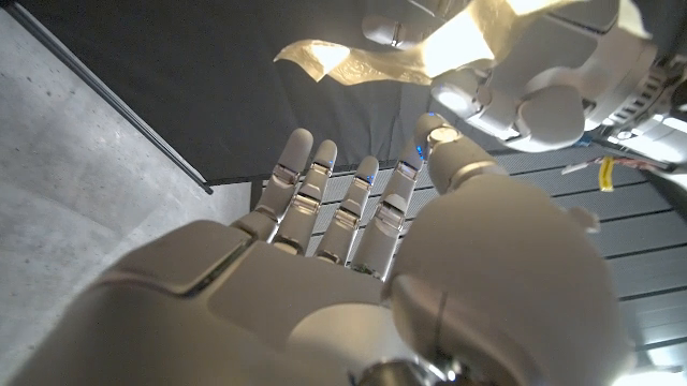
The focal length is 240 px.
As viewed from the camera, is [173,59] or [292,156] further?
[173,59]

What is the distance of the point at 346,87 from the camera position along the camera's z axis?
0.562m

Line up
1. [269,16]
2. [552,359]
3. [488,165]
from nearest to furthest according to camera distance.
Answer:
[552,359] → [488,165] → [269,16]

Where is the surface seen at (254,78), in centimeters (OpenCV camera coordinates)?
(-21.0, -25.7, 54.0)

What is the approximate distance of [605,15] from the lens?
0.559 feet

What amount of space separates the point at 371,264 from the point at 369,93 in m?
0.537

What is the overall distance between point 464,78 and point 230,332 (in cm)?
15.8

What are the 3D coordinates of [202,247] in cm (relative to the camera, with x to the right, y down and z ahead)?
(-3.7, 1.1, 6.1)

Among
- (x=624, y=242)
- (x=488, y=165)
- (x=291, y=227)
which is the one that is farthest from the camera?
(x=624, y=242)

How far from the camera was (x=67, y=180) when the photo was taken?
53.5cm

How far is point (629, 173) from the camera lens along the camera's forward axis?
1568 mm

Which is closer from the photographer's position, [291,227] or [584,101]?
[291,227]

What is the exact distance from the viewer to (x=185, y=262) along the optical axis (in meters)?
0.057

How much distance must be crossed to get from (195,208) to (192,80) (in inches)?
23.58

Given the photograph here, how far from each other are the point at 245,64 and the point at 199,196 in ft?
2.291

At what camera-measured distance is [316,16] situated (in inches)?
17.47

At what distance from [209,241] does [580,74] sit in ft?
0.864

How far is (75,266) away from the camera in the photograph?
53.6 cm

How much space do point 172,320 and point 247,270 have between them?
17 mm

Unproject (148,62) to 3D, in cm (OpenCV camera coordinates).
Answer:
(-42.5, -27.4, 50.9)

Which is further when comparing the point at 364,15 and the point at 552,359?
the point at 364,15

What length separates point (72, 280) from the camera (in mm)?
527

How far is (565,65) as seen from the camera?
180 mm
